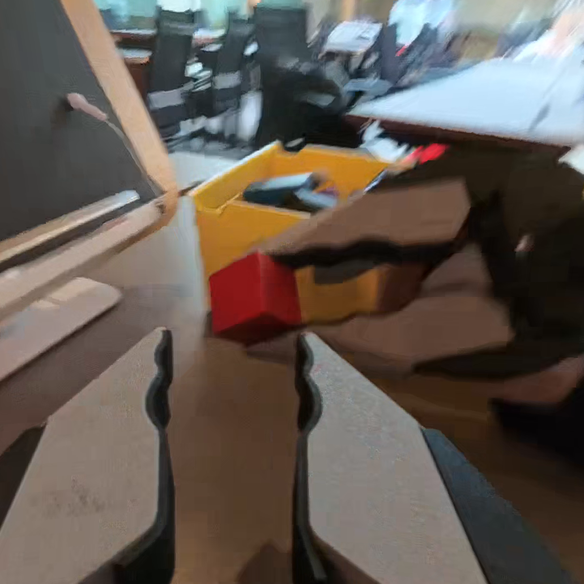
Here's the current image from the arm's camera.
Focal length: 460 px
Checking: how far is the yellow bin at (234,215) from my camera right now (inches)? Approximately 13.8 inches.
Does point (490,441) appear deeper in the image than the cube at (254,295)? yep
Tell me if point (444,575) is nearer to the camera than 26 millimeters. nope
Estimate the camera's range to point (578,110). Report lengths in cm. 225.2 centimeters from the camera.
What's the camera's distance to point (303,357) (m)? I'd estimate 0.121 meters.
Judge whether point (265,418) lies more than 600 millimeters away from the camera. nope
